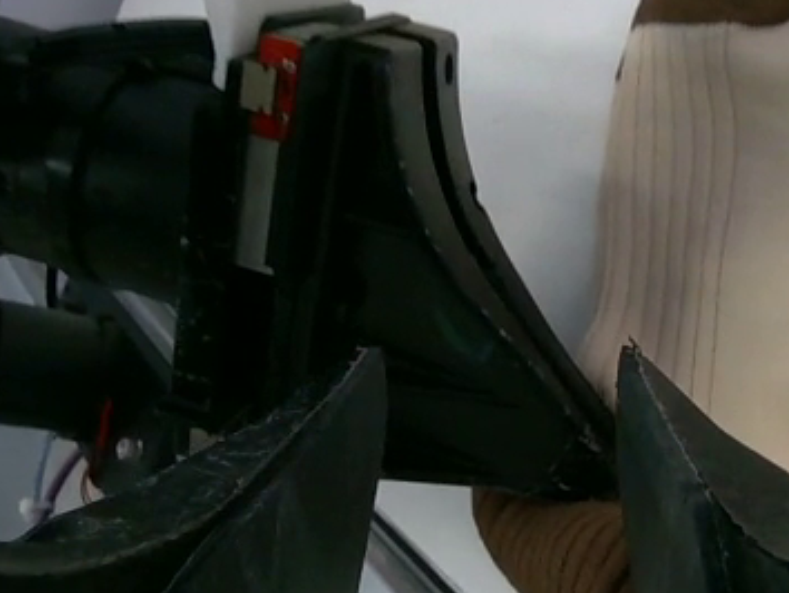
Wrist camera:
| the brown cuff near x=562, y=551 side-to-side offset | 1.3 cm to the right |
